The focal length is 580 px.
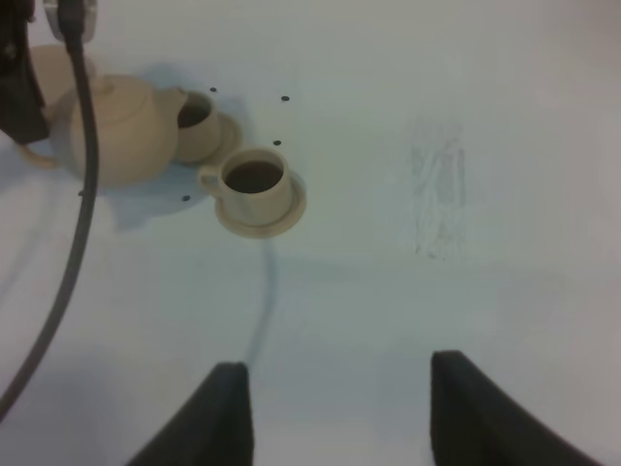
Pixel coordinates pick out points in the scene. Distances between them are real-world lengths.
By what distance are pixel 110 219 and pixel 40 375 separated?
0.477 ft

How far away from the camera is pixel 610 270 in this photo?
0.435m

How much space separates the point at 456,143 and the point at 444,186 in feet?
0.188

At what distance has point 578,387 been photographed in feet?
0.348

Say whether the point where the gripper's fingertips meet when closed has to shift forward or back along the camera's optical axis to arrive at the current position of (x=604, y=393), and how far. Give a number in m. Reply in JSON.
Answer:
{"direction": "back", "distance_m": 0.022}

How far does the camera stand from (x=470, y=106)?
56.7 cm

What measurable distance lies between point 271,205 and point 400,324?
136mm

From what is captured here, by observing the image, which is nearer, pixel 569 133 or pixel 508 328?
pixel 508 328

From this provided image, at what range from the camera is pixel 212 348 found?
16.46 inches

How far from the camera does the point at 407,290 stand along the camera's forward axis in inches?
17.21

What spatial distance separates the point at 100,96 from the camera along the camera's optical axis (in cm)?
41.8

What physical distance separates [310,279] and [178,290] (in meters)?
0.103

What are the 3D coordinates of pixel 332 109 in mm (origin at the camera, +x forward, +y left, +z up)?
(580, -24, 127)

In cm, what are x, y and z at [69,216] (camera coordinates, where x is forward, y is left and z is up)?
(51.2, 20.7, 1.8)

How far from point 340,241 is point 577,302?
0.179m

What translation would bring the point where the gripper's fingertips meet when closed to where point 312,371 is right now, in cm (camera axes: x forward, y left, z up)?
(28.1, 0.1, -6.1)

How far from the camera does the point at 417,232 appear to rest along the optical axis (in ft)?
1.548

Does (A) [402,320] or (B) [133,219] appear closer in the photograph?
(A) [402,320]

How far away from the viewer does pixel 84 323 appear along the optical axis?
1.440ft

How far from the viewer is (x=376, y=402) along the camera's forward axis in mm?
383

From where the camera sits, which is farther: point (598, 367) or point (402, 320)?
point (402, 320)

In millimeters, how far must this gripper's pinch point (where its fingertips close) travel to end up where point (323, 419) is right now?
273

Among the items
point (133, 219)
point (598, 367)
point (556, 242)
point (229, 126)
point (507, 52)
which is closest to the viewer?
point (598, 367)

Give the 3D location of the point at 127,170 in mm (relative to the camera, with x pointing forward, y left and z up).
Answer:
(427, 131, 48)

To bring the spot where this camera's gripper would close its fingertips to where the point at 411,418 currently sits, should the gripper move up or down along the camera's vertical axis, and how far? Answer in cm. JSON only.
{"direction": "down", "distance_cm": 8.5}

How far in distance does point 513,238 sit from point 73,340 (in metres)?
0.342

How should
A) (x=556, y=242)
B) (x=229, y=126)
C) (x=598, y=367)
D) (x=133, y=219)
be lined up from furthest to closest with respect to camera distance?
1. (x=229, y=126)
2. (x=133, y=219)
3. (x=556, y=242)
4. (x=598, y=367)
